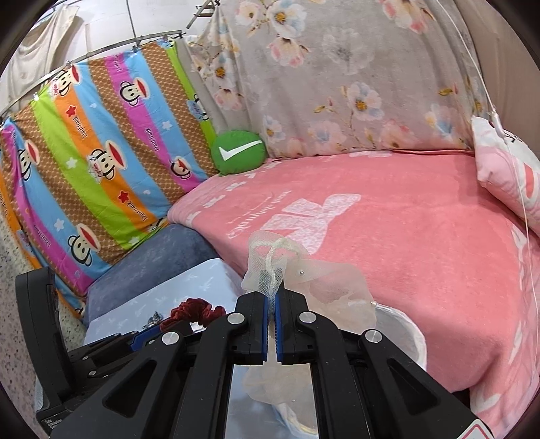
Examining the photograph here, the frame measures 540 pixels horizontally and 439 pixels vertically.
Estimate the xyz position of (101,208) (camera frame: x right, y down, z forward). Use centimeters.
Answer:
(-88.0, -9.5, 81.9)

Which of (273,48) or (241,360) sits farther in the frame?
(273,48)

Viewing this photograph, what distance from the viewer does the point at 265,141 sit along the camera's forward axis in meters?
1.24

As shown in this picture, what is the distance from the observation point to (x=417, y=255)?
32.6 cm

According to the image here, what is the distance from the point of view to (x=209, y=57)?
35.12 inches

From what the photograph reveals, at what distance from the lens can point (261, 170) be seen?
1114 millimetres

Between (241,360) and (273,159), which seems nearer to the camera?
(241,360)

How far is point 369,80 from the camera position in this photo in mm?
588

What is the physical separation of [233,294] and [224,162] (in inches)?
38.97

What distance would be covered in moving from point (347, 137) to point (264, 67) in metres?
0.55

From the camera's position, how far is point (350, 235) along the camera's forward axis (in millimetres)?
452

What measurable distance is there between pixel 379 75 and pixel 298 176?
553mm

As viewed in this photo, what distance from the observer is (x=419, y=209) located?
41.6 cm

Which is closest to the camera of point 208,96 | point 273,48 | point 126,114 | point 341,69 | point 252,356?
point 252,356

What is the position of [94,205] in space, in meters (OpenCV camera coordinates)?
(-0.907, -0.110, 0.785)

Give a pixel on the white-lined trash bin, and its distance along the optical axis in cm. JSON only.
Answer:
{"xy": [405, 334], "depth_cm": 25.9}

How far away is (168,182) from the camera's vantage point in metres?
1.10

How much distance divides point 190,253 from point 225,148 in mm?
724
